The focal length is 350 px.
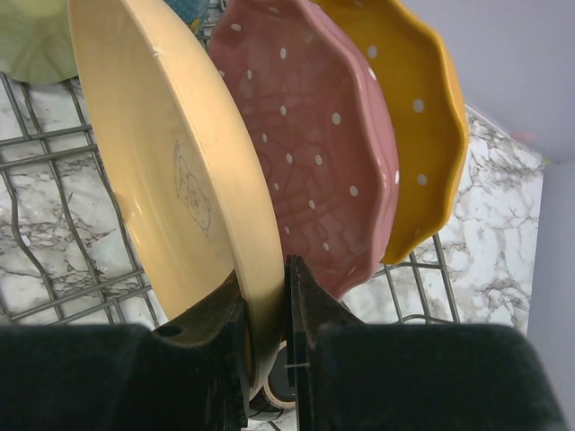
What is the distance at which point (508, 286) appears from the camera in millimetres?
519

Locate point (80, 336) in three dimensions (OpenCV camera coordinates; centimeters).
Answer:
(-2.0, 1.1, 3.3)

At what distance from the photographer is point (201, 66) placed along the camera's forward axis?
97 mm

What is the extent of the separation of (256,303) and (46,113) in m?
0.252

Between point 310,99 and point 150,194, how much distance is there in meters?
0.119

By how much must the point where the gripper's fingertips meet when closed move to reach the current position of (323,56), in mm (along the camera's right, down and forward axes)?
(21, -95, 13)

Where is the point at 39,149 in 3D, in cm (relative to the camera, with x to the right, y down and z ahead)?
(-18.3, -5.0, 25.4)

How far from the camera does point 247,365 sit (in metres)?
0.096

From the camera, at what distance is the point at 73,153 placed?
26.1cm

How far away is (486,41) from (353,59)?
33.9 cm

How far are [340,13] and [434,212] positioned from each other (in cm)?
14.0

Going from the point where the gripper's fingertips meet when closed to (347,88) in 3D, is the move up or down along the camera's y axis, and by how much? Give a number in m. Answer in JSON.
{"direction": "up", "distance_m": 0.077}

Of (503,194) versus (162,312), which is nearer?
(162,312)

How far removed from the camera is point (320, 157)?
206mm

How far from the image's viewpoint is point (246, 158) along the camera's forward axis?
0.100 metres

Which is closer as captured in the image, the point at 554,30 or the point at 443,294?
the point at 554,30

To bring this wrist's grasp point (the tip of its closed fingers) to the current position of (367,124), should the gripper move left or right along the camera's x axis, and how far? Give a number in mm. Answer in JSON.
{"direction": "right", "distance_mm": 38}

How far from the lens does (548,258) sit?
0.568 metres

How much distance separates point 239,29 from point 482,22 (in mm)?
290

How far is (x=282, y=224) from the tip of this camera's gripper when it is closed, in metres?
0.125

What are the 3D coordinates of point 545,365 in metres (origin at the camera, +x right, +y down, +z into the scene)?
(0.383, 0.222, 0.522)

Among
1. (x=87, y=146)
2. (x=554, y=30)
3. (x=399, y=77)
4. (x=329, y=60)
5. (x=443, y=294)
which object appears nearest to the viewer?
(x=329, y=60)

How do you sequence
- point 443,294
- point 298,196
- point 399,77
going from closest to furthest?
point 399,77, point 298,196, point 443,294

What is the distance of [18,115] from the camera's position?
0.798 ft

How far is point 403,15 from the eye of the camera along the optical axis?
0.187 m

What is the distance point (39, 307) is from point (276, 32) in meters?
0.243
